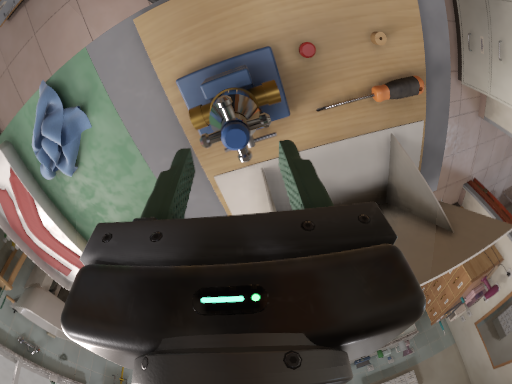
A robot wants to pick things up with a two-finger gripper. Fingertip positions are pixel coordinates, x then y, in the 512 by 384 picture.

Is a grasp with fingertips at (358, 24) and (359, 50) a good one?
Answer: No

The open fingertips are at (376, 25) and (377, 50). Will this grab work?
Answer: Yes

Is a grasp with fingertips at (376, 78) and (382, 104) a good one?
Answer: Yes

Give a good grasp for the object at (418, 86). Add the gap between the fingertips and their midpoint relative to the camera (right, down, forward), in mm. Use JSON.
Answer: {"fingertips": [[381, 71], [390, 108]], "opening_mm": 68, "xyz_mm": [216, -168, 314]}

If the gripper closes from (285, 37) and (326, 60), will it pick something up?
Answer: Yes

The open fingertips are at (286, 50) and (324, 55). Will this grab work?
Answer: Yes

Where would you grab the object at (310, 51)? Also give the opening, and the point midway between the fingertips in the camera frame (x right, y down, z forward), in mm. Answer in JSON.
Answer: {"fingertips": [[304, 65], [307, 35]], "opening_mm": 46, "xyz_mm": [71, -201, 280]}

